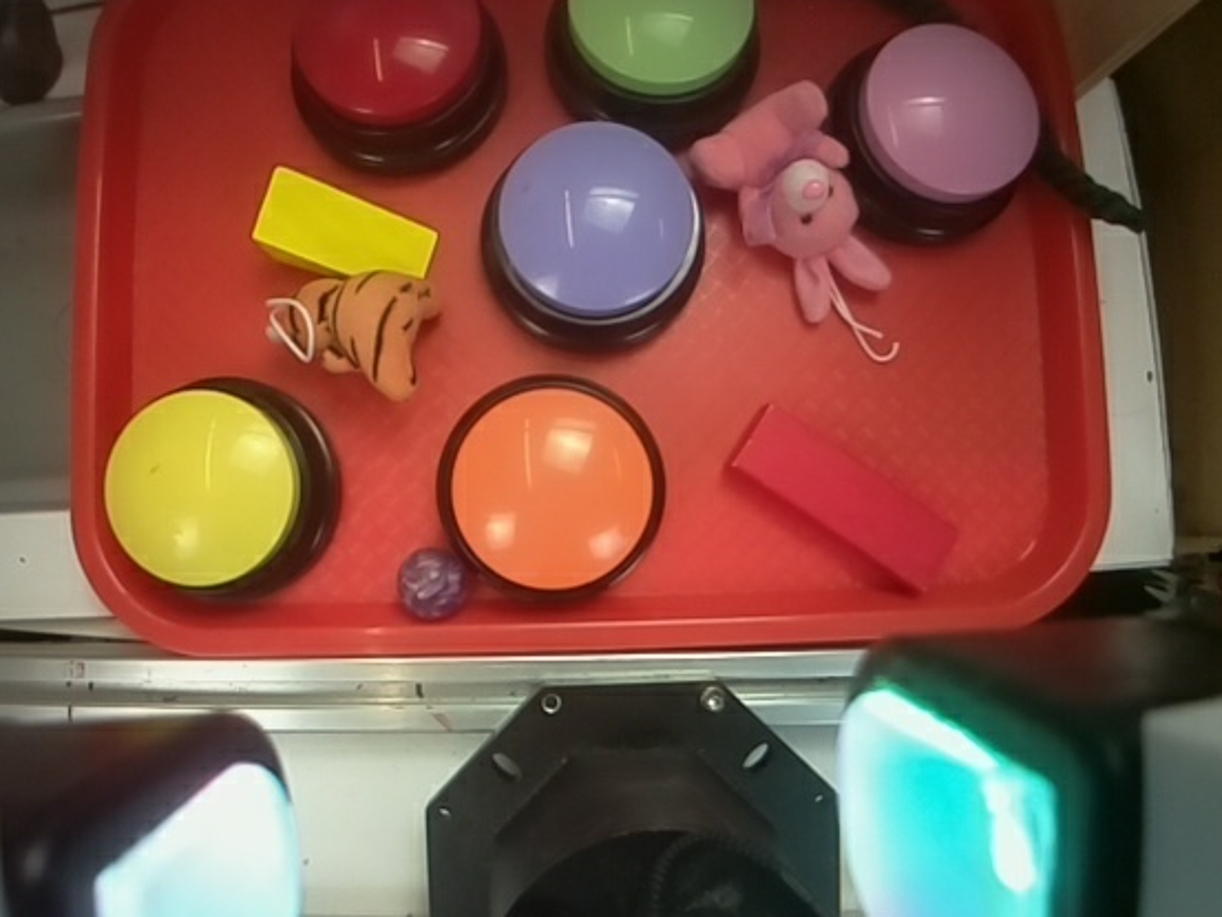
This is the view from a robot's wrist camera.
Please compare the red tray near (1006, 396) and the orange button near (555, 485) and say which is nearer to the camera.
The orange button
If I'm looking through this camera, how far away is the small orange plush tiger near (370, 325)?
About 24.7 cm
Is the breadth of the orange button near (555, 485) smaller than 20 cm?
Yes
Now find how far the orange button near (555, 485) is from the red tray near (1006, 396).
About 19.4 cm
